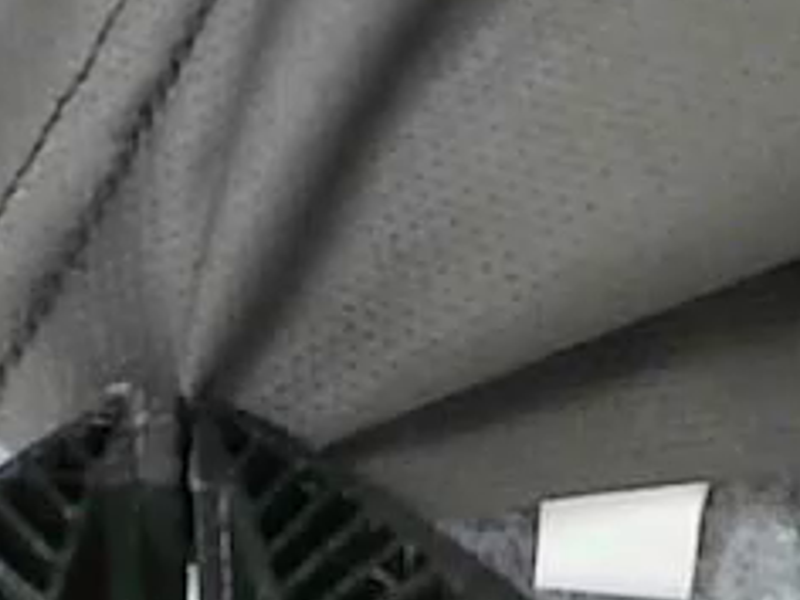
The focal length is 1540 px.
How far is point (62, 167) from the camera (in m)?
0.136
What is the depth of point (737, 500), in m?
0.139
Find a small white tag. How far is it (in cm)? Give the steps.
Location: (625, 544)
Edge pixels: (536, 532), (698, 543)
Span in the image = √((698 − 536)² + (543 − 532)²) = 162 px
Physical span ≈ 1.5 cm
Distance = focal length × physical span ÷ span in the image = 1540 × 1.5 ÷ 162 = 14.3 cm
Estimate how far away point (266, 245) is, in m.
0.130
